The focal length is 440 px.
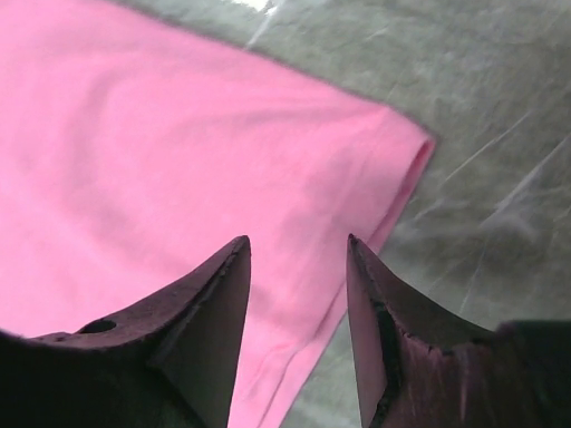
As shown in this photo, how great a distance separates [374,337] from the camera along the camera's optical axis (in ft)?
0.27

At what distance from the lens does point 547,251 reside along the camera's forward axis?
0.577ft

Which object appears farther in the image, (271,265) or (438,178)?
(271,265)

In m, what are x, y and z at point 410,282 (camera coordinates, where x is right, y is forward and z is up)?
(0.055, 0.191, -0.030)

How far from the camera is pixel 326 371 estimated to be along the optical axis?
0.22 meters

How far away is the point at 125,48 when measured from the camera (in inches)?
6.79

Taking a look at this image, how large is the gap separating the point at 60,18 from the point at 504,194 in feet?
0.62

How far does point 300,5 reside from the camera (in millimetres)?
157

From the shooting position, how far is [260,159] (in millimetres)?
181

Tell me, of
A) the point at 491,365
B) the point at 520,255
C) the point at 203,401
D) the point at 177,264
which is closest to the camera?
the point at 491,365

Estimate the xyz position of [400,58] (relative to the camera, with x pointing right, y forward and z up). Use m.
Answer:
(0.043, 0.158, 0.058)

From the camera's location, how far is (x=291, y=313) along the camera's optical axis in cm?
20.6

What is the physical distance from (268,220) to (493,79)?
0.10 metres

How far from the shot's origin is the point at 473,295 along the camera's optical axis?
18.9 cm

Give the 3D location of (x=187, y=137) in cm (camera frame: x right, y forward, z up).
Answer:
(-4.0, 18.2, 3.2)

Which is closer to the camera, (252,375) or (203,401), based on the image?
(203,401)

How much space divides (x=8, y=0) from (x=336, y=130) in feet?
0.45

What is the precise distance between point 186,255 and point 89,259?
4.8 cm

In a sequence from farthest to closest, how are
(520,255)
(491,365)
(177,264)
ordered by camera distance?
(177,264), (520,255), (491,365)

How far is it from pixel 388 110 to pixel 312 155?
0.04 m

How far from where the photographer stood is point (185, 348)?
80 mm

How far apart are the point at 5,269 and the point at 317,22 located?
18.9 cm

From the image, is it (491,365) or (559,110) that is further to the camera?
(559,110)
